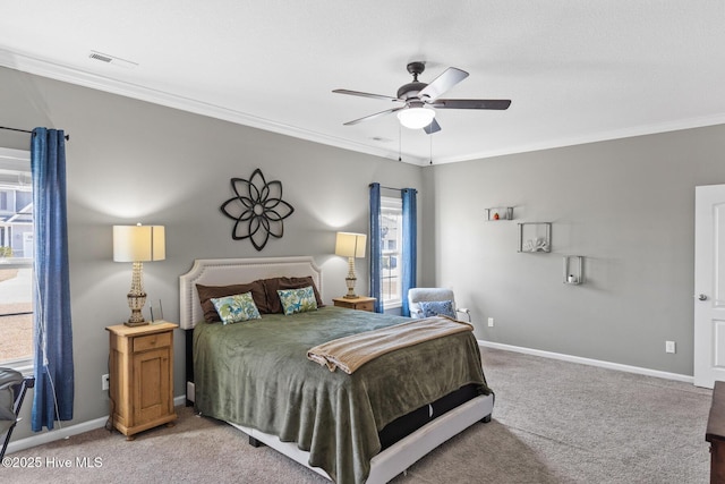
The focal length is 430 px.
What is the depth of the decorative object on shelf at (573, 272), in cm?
530.9
